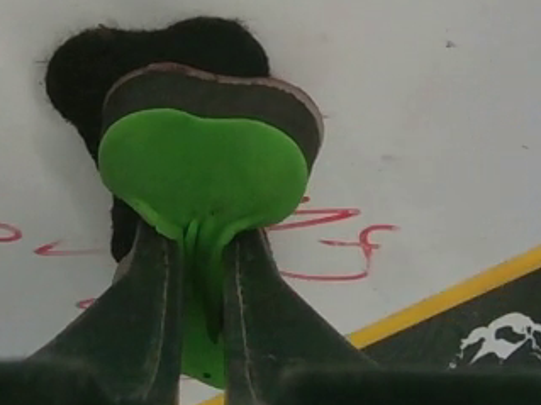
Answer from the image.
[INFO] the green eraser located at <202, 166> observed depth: 11.6 centimeters
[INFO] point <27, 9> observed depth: 11.8 centimeters
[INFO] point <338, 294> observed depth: 17.1 centimeters
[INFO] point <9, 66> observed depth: 12.6 centimeters
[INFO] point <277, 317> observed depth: 9.4 centimeters
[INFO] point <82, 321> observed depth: 9.1 centimeters
